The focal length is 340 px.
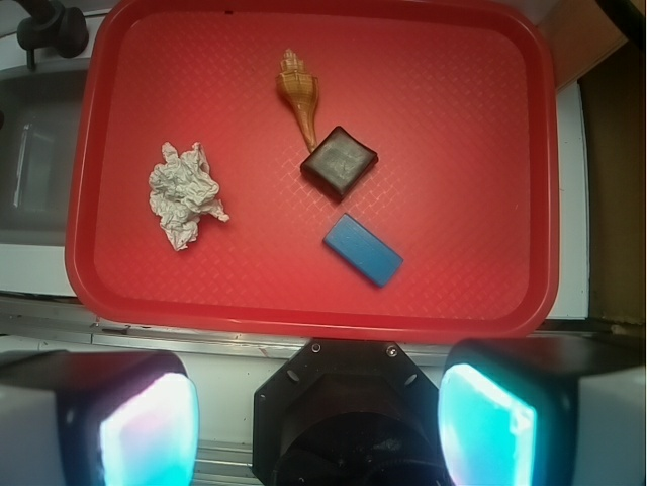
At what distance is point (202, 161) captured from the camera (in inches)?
10.55

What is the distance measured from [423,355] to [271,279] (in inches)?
5.72

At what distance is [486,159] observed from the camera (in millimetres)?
293

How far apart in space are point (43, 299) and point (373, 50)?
39.3 cm

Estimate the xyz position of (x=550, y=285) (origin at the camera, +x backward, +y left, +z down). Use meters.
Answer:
(-0.272, -0.207, 0.032)

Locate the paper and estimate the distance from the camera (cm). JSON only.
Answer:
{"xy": [182, 194], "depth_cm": 27.0}

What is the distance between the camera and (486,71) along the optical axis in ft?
0.98

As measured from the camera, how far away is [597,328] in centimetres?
28.0

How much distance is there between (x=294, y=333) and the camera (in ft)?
0.91

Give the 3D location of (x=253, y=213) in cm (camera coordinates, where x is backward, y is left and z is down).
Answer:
(-29.4, 4.8, -3.0)

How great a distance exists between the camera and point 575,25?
0.25 metres

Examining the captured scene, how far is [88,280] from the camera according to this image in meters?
0.29

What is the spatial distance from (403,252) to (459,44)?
0.674 feet

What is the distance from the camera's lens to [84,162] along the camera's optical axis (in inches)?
11.40

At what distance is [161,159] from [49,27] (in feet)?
0.57
